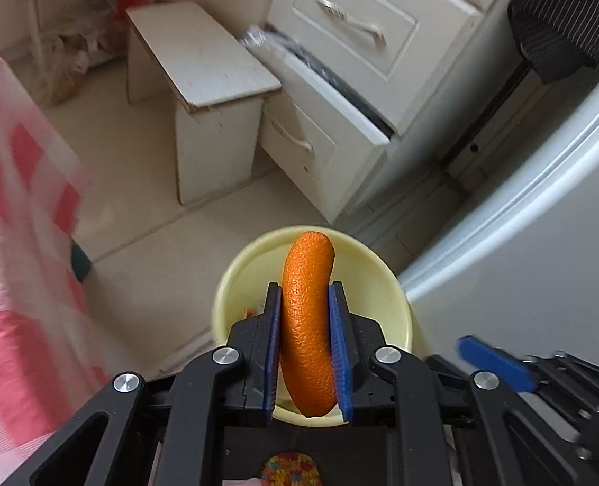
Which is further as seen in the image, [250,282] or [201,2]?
[201,2]

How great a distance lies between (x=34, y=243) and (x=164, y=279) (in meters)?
0.356

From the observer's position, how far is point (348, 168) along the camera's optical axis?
1.611 feet

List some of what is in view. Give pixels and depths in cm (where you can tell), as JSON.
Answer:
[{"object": "white stool", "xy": [202, 58], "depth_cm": 46.0}, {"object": "pale yellow bin", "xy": [245, 269], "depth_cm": 34.4}, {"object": "white appliance", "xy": [594, 185]}, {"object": "orange peel", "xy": [308, 317], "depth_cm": 10.5}]

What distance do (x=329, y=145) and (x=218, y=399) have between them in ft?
1.542

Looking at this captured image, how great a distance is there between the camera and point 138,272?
1.735 feet

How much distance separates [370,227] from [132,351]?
1.822ft

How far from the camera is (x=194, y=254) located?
0.579 meters

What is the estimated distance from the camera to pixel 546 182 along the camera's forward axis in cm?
20.9

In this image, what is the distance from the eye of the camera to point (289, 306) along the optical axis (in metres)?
0.109

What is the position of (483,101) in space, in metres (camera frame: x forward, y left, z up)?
(0.714, -0.498, 0.367)

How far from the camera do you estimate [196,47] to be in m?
0.472

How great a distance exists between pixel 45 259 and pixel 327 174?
43.2 cm

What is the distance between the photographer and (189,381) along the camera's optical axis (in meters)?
0.069

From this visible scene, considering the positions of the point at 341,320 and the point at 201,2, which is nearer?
the point at 341,320

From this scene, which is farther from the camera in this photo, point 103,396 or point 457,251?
point 457,251

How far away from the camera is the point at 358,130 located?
0.436 m

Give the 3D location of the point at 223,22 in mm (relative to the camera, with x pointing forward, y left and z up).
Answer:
(565, 166, 465)
